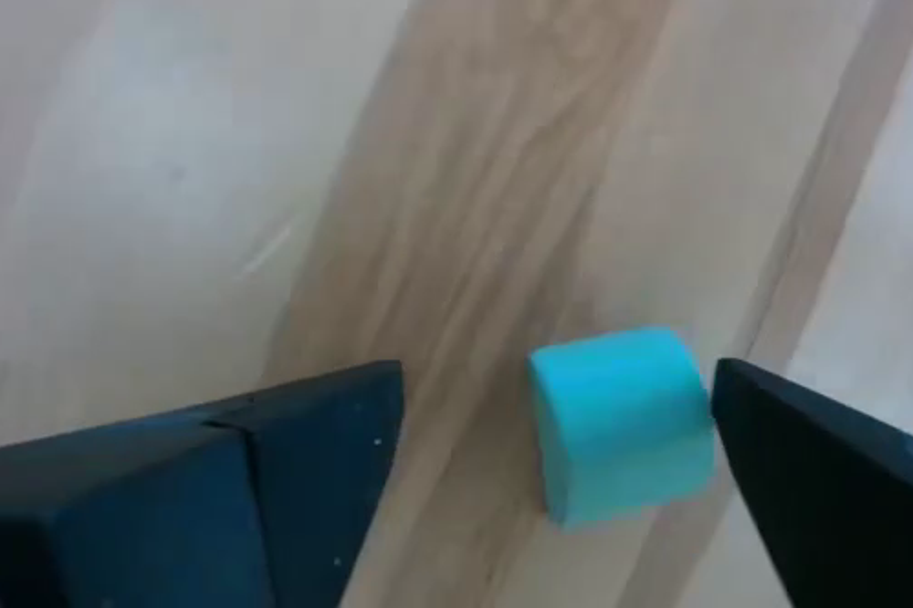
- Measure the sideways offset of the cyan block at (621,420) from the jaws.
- 12 millimetres to the right
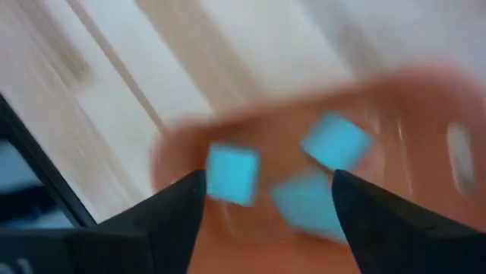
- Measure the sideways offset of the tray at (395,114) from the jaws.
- 85 millimetres to the right
